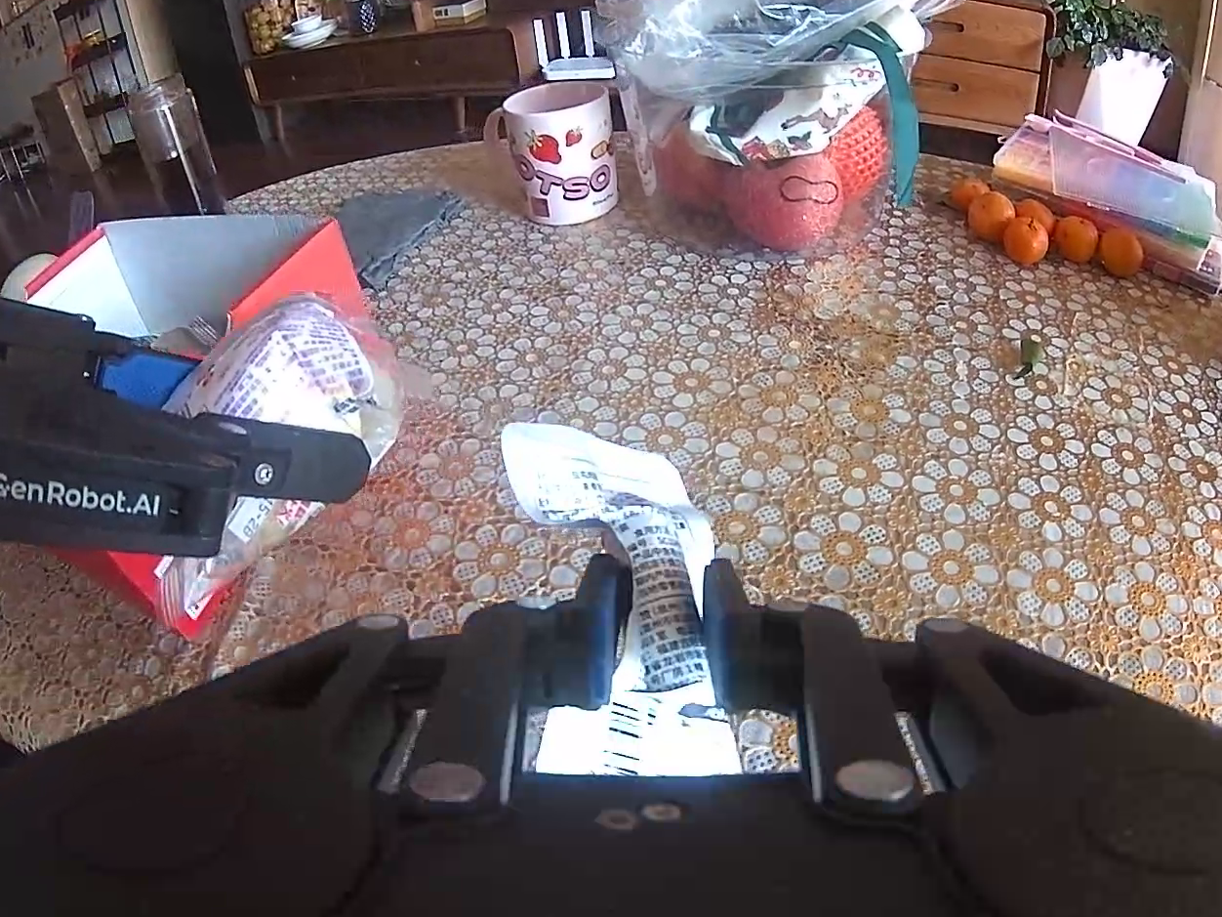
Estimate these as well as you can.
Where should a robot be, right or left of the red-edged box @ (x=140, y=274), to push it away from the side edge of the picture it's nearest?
left
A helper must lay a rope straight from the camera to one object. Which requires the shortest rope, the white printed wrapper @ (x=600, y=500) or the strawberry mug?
the white printed wrapper
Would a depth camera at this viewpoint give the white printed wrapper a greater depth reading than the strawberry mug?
no
